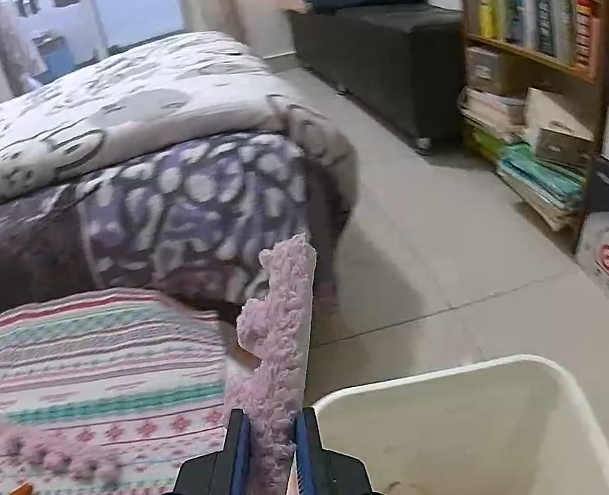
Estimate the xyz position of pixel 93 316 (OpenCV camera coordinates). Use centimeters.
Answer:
(-22.9, 6.9, 42.8)

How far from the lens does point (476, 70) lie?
3.229 ft

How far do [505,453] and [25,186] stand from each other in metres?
0.67

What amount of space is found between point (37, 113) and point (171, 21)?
1.58 meters

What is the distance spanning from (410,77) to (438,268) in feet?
1.78

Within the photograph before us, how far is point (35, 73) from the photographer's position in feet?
7.12

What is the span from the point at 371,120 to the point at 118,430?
138.9 centimetres

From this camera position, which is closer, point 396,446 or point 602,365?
point 396,446

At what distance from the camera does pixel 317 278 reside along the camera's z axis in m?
0.54

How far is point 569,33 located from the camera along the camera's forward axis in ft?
2.14

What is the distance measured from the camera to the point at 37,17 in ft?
6.53

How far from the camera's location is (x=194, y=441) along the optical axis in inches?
11.55

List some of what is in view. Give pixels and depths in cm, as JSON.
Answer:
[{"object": "tiled floor", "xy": [452, 280], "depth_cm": 78.7}, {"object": "white bin", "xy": [522, 421], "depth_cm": 32.8}, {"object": "fuzzy pink strip", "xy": [275, 379], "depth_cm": 11.5}]

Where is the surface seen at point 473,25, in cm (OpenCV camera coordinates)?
(42.6, -57.3, 94.0)

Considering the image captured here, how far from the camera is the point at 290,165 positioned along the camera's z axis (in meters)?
0.53

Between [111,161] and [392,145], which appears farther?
[392,145]

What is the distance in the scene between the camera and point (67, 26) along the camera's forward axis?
206.7cm

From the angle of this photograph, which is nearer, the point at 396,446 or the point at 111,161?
the point at 396,446
